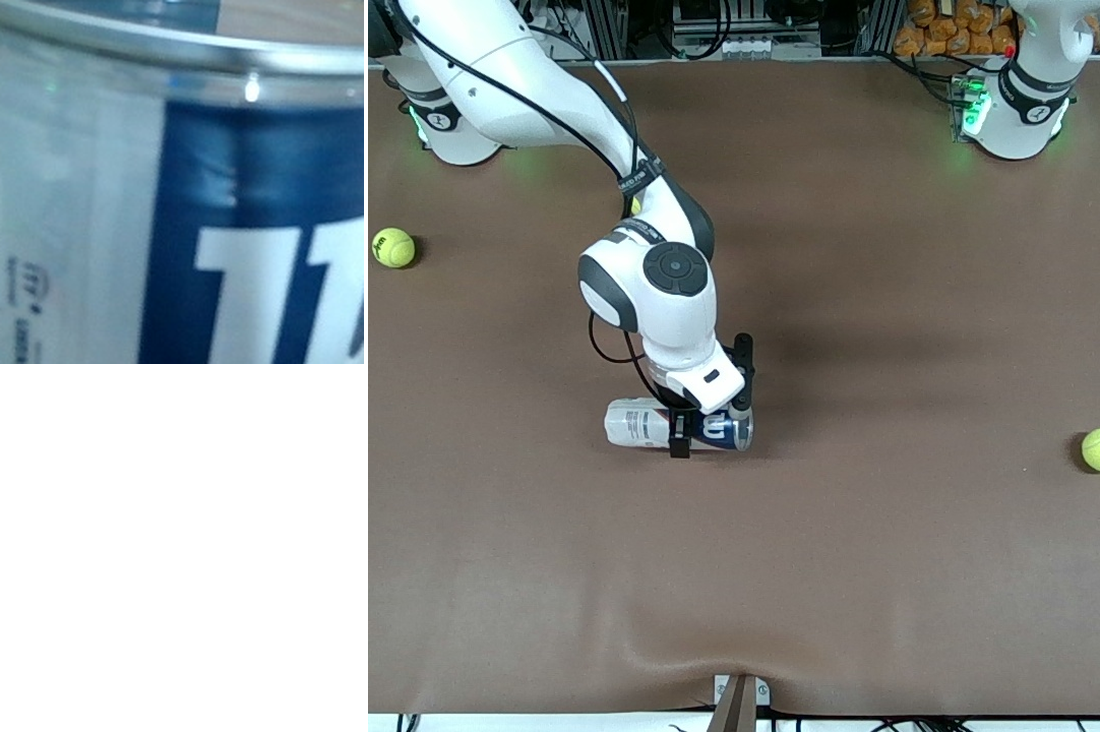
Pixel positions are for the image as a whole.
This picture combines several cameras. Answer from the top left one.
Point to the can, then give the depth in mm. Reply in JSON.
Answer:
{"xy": [172, 243], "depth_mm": 84}

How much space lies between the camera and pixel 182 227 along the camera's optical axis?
0.08 m

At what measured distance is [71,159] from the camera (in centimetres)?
8.2

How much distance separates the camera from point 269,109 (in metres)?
0.08

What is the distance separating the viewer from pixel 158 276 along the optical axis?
0.09 meters

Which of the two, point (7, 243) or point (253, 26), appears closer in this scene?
point (7, 243)

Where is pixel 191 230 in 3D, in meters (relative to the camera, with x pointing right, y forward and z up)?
(0.001, 0.083, -0.006)

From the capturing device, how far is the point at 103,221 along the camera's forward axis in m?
0.08

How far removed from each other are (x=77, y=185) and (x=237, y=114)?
0.02 metres

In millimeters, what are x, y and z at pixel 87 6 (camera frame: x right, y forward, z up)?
(-24, 168, 46)

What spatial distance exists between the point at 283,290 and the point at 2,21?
0.05 m

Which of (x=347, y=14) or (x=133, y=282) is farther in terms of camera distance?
(x=347, y=14)

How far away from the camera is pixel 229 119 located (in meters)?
0.08

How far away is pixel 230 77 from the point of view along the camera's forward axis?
0.08m

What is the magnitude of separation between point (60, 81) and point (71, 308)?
0.099ft

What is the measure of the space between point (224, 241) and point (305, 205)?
12 mm

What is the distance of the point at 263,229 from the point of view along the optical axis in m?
0.09
